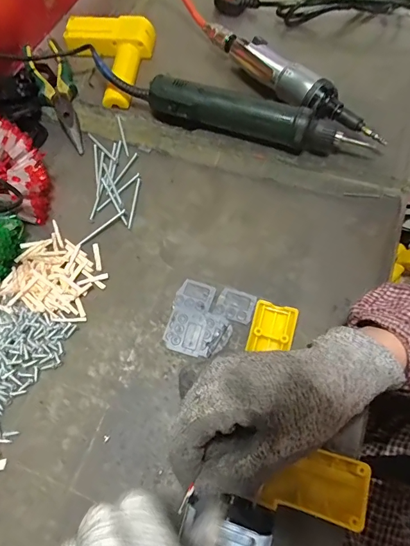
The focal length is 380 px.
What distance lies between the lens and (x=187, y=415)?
0.217 m

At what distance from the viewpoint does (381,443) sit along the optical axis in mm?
462

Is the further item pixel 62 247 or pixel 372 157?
pixel 372 157

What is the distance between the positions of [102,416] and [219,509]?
13.3 centimetres

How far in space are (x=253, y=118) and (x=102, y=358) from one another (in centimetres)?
30.0

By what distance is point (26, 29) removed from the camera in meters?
0.506

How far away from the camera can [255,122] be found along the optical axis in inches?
16.69

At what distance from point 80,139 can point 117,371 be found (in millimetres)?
274

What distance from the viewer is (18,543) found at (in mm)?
266

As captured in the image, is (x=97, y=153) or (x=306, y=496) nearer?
(x=306, y=496)

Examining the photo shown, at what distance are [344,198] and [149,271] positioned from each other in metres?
0.214

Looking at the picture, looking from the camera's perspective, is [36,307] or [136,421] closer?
[136,421]

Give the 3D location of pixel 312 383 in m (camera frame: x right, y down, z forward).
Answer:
(0.065, 0.067, 0.233)

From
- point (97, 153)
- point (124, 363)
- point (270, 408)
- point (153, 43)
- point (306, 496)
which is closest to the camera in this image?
point (270, 408)

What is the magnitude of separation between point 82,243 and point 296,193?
228mm

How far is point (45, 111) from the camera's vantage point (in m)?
0.457

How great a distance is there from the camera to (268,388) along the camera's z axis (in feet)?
0.734

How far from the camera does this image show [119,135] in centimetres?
44.4

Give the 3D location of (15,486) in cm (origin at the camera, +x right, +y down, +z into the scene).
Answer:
(-14.7, 16.6, 28.3)

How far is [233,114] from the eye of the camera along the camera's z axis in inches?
16.79

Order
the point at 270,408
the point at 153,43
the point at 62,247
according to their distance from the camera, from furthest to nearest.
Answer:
the point at 153,43 > the point at 62,247 > the point at 270,408

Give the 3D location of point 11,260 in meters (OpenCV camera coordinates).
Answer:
(-0.192, -0.012, 0.364)

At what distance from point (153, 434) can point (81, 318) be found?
12.1cm
